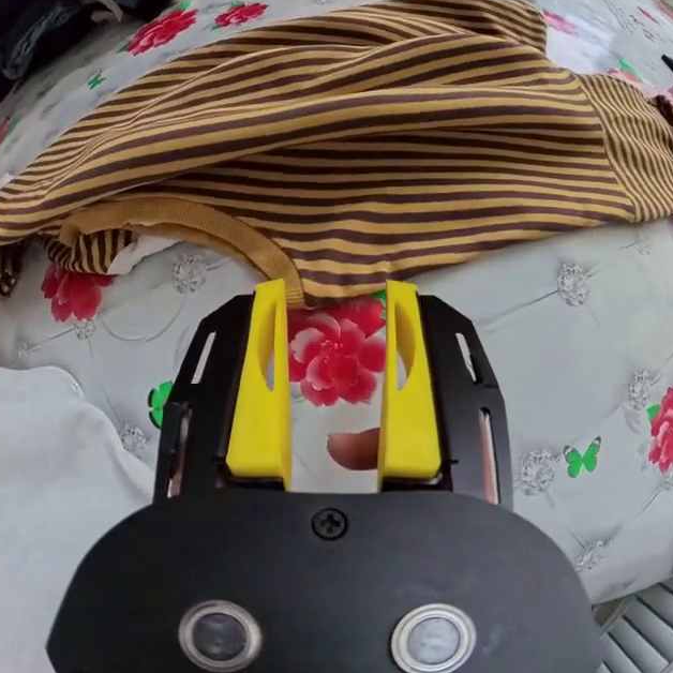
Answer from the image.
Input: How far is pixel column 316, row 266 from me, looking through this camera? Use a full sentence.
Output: The camera's distance to pixel column 316, row 266 comes out to 22.6 centimetres.
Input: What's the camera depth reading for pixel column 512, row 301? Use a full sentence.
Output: Pixel column 512, row 301 is at a depth of 22.5 centimetres.
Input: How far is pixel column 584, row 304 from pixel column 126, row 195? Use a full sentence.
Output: Going straight from pixel column 584, row 304 to pixel column 126, row 195 covers 43.2 centimetres.
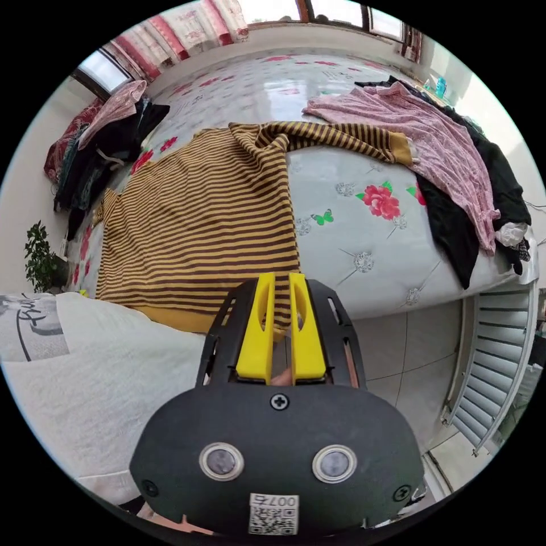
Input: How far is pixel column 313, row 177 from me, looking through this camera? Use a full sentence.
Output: The camera's distance to pixel column 313, row 177 comes out to 32.3 centimetres.
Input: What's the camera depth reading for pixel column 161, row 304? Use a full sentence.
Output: Pixel column 161, row 304 is at a depth of 34.3 centimetres.
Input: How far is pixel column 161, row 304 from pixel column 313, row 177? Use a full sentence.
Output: Going straight from pixel column 161, row 304 to pixel column 313, row 177 covers 48.2 centimetres.
